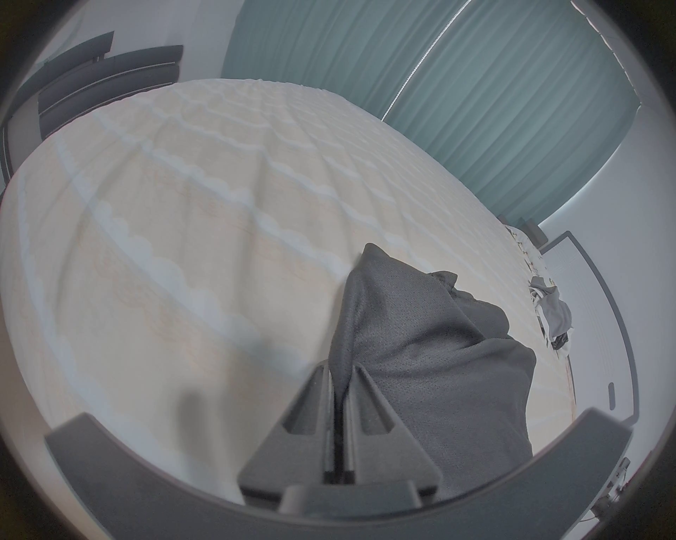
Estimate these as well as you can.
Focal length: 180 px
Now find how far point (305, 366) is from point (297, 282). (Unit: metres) 0.053 meters
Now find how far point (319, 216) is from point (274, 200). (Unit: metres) 0.041 meters
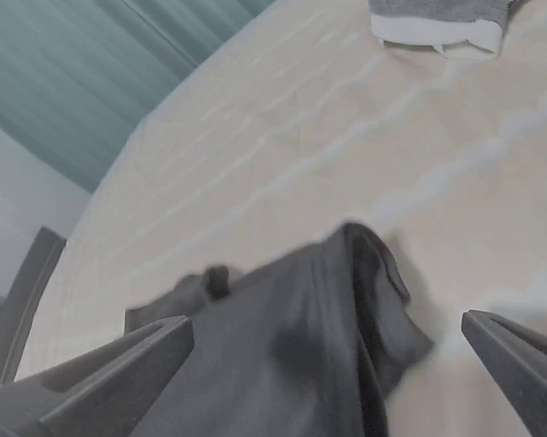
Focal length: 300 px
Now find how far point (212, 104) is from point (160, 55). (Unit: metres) 1.242 meters
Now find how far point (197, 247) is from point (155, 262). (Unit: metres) 0.091 meters
